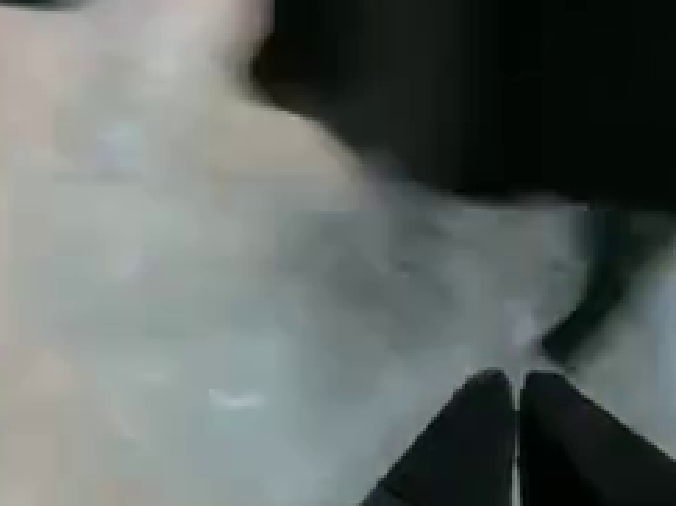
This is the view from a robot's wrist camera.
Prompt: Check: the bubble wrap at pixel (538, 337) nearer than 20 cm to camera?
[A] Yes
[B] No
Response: B

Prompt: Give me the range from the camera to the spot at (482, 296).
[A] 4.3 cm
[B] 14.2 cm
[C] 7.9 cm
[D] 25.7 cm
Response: D

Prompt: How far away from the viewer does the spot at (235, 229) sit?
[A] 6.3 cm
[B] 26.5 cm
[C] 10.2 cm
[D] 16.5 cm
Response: B

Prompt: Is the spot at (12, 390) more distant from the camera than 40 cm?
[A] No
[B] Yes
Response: A

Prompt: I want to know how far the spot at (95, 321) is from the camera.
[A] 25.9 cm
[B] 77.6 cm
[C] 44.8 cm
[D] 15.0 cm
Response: A

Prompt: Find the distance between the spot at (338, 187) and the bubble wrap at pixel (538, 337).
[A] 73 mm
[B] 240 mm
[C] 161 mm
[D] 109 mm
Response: A

